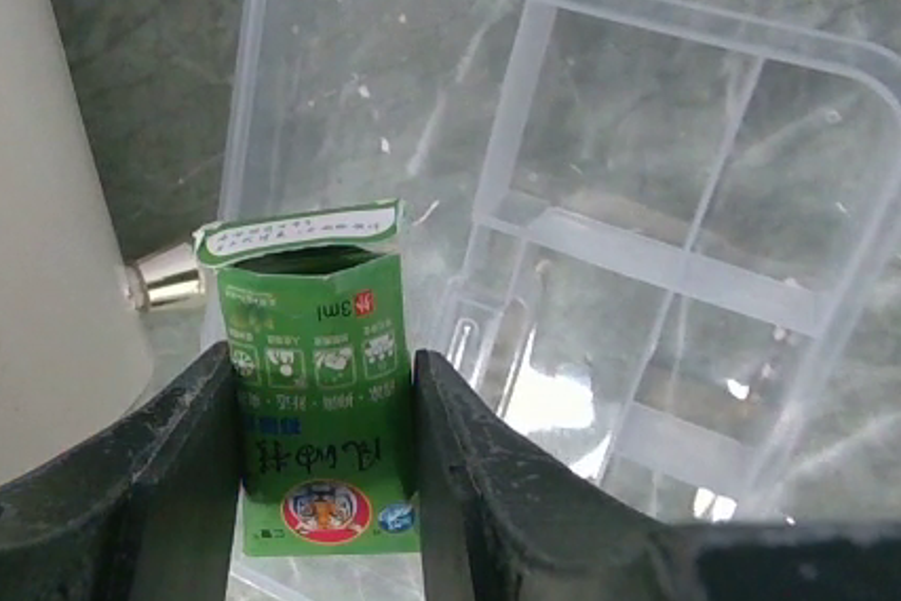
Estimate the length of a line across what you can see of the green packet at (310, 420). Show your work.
Real size ≈ 5.9 cm
Edges: (297, 215), (320, 554)
Size in the image = √((320 − 297)² + (554 − 215)²) = 340 px
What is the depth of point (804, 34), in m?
0.182
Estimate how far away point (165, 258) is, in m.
0.253
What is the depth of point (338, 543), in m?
0.142
